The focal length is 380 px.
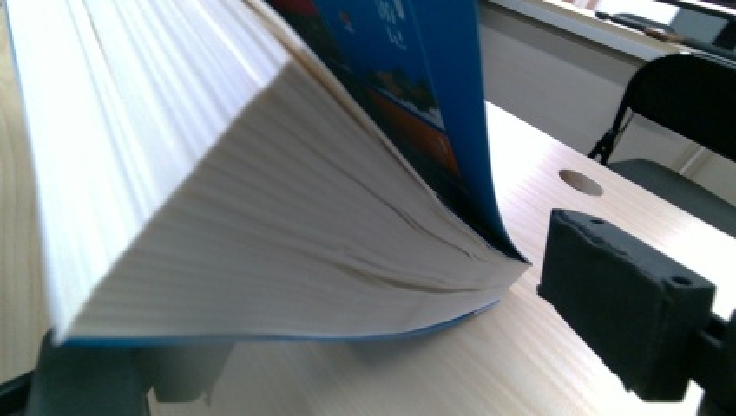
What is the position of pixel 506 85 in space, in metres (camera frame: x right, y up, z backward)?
(0.659, 0.583, -1.773)

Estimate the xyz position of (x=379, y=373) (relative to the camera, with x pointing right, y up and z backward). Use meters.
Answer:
(0.006, -0.081, -0.185)

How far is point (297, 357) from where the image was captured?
18.1cm

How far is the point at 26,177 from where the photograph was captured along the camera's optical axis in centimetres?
22.5

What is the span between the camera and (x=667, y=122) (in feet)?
3.11

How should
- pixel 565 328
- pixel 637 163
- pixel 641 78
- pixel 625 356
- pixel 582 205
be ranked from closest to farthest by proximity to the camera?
pixel 625 356 → pixel 565 328 → pixel 582 205 → pixel 641 78 → pixel 637 163

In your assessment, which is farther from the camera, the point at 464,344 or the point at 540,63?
the point at 540,63

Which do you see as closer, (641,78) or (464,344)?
(464,344)

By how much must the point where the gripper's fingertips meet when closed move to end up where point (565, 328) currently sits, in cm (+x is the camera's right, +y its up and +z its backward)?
(11.7, -6.8, -12.5)

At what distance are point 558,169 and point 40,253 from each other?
0.46 metres

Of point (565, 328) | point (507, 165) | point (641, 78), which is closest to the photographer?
point (565, 328)

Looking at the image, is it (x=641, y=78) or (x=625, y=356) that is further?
(x=641, y=78)

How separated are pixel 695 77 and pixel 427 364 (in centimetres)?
110.3

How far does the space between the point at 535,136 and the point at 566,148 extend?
4.2 centimetres

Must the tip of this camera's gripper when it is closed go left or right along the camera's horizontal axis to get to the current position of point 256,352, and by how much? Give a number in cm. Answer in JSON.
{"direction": "left", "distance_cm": 6.1}

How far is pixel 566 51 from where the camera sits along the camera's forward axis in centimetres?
155.5

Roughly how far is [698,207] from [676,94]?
36.2 centimetres

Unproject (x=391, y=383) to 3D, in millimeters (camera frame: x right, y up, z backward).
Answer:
(12, -85, -182)

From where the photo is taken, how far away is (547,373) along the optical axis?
8.19 inches

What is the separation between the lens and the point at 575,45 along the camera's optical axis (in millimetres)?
1526

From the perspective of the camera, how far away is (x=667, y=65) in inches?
36.90

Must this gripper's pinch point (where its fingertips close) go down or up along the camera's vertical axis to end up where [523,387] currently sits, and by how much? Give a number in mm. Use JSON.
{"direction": "down", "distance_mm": 86}

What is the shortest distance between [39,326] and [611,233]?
0.22 meters

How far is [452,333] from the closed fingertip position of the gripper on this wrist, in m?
0.13

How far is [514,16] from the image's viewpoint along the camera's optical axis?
1684mm

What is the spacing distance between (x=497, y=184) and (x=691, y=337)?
308 mm

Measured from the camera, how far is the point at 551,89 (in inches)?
64.00
